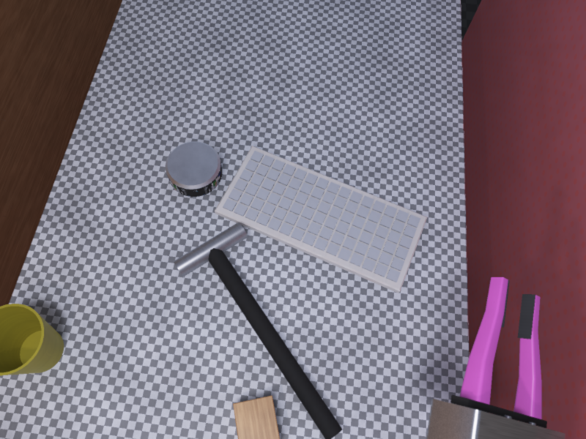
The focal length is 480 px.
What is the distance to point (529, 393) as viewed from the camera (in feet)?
1.283

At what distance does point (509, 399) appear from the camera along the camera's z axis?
84.2 centimetres

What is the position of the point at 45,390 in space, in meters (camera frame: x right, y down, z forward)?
(-0.326, 0.225, 0.631)

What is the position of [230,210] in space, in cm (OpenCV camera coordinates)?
(-9.5, -1.4, 72.8)

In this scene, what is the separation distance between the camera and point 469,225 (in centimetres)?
115.2

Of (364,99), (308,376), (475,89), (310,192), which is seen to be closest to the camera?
(308,376)

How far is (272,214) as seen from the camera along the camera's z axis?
730mm

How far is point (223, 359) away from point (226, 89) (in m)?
0.459

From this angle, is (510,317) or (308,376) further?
(510,317)

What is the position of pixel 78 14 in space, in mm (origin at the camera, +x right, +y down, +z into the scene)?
(-534, -510, 1190)

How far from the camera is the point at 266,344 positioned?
0.644 metres

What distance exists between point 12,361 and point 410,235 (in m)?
0.573

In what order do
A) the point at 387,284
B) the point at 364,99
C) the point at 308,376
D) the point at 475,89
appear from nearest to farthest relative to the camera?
the point at 308,376 < the point at 387,284 < the point at 364,99 < the point at 475,89

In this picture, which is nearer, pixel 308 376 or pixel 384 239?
pixel 308 376

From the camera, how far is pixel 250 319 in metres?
0.656

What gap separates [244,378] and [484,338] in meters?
0.372

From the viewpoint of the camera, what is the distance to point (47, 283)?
68.9 centimetres

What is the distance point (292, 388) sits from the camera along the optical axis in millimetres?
628

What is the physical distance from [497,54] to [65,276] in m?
1.027

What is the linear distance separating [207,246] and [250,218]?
7.8 centimetres

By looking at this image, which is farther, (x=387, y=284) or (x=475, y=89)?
(x=475, y=89)

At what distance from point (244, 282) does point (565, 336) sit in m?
0.475

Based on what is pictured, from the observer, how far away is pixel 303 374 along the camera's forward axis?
0.631m
